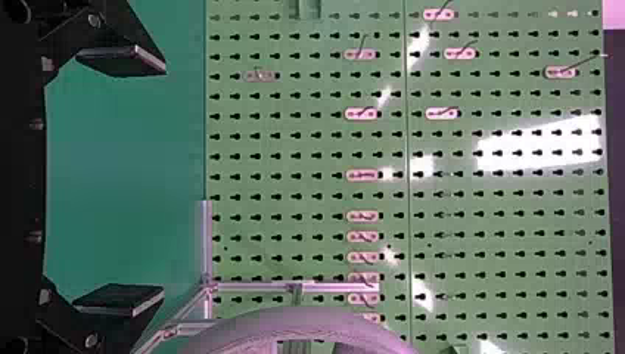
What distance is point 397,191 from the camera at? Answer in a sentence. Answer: Relative to the camera, point 397,191 sits at a depth of 0.780 m.
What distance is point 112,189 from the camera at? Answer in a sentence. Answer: Relative to the camera, point 112,189 sits at a depth of 0.431 m.
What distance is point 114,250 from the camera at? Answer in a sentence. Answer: Relative to the camera, point 114,250 sits at a depth of 0.427 m.
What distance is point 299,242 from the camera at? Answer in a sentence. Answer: Relative to the camera, point 299,242 sits at a depth of 0.777 m.
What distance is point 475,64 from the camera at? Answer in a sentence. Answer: Relative to the camera, point 475,64 sits at a depth of 0.789 m.
